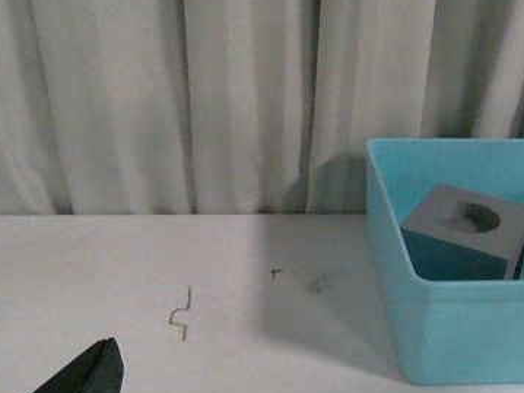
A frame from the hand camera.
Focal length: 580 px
Along the approach axis only, how far from the fingertips to the gray cube near x=463, y=235 in mm? Number only. Answer: 314
Is the gray cube near x=463, y=235 to your left, gripper-wise? Write 1 for yes and 0 for no. Answer: 0
